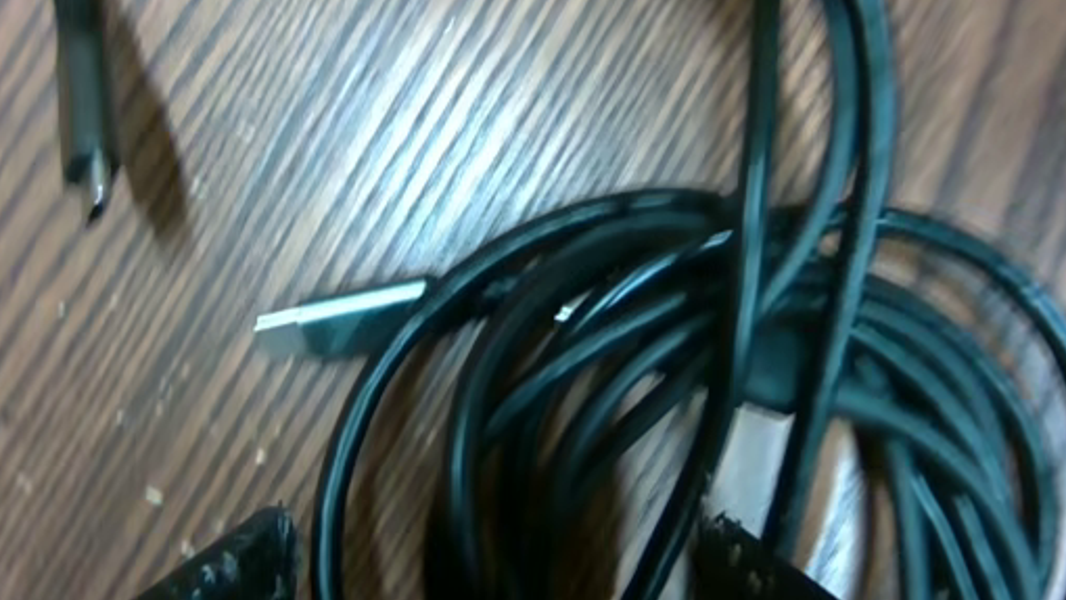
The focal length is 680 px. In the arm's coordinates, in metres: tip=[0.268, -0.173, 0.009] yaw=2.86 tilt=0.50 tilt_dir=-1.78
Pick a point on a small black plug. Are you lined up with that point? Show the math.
Small black plug: at (82, 65)
Spot straight below the gripper: (504, 518)
Offset right in the image ≈ -0.070 m
Offset up in the image ≈ 0.072 m
Image right, in the arm's axes = (cos(yaw), sin(yaw)) = (cos(2.86), sin(2.86)) = (-0.961, 0.278)
Image up, in the arm's axes = (-sin(yaw), cos(yaw)) = (-0.278, -0.961)
Move = offset right · image right + offset up · image up = -0.070 · (-0.961, 0.278) + 0.072 · (-0.278, -0.961) = (0.047, -0.089) m
Target = tip + move = (0.268, -0.173) + (0.047, -0.089) = (0.315, -0.262) m
Length of the move = √(0.047² + (-0.089)²) = 0.101 m
Lined up (within 0.02 m)? 0.101 ≥ 0.02, so no
